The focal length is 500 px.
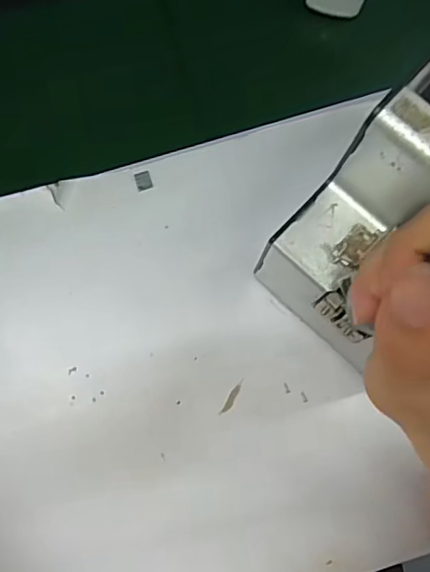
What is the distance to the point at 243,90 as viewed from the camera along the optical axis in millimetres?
467

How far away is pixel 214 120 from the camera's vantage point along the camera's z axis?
0.46 metres

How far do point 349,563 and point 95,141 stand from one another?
39.4cm

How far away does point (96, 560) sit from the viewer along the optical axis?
0.33m

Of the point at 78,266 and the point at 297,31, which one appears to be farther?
the point at 297,31

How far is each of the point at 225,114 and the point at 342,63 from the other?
0.10 meters

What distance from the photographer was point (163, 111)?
0.46m

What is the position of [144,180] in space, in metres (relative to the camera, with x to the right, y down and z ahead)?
(-0.058, -0.080, 0.407)

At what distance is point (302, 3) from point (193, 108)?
120mm

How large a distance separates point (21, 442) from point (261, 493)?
0.588 ft

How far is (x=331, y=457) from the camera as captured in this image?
1.151ft

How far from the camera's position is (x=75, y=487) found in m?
0.34

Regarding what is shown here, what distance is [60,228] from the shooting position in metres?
0.38

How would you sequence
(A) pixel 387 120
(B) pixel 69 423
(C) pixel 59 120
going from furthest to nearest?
(C) pixel 59 120, (B) pixel 69 423, (A) pixel 387 120

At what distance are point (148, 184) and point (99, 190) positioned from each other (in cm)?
3.9

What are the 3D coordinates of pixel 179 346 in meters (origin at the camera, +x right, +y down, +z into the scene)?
(-0.028, 0.047, 0.371)

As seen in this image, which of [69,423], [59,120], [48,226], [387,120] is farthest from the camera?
[59,120]

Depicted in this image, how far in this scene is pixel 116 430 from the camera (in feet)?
1.15

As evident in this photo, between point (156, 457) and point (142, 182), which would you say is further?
point (142, 182)

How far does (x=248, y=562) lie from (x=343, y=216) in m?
0.25

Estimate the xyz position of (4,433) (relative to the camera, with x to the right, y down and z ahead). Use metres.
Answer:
(-0.154, 0.108, 0.339)

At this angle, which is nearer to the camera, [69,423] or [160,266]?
[69,423]

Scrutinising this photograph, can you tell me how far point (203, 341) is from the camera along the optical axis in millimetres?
375
